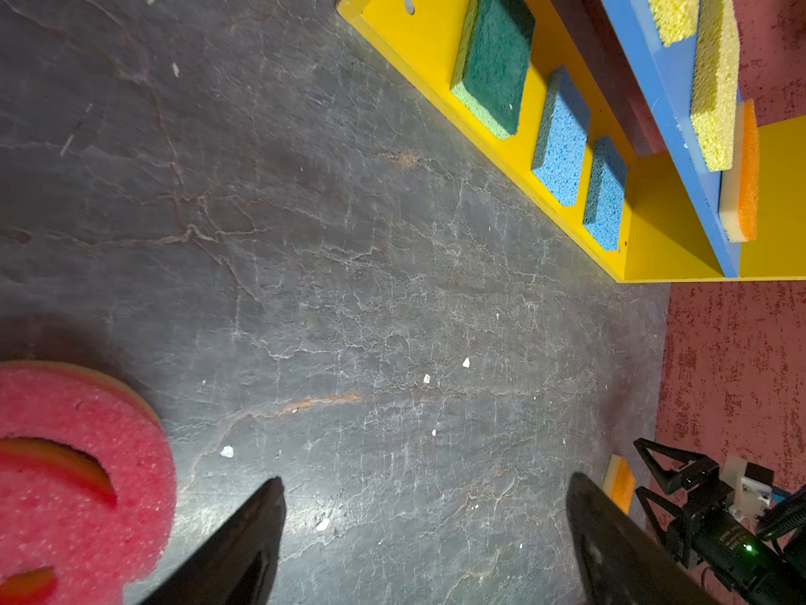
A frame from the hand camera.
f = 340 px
move to the pink smiley sponge located at (24, 418) in tool frame	Left 131 mm, up 5 mm, forward 24 mm
